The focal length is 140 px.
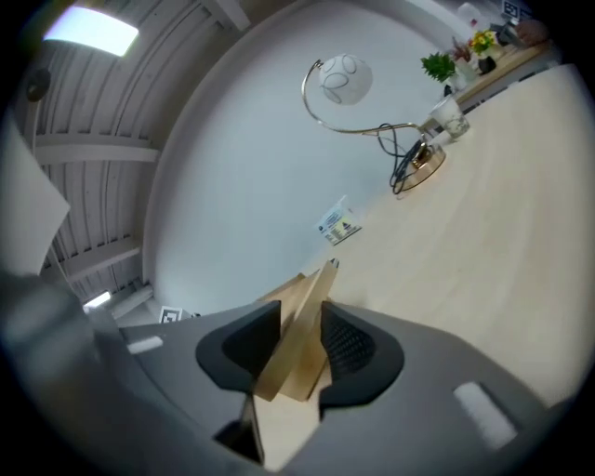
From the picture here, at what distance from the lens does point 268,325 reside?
84mm

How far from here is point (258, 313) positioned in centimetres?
7.9

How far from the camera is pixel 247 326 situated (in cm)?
6.5
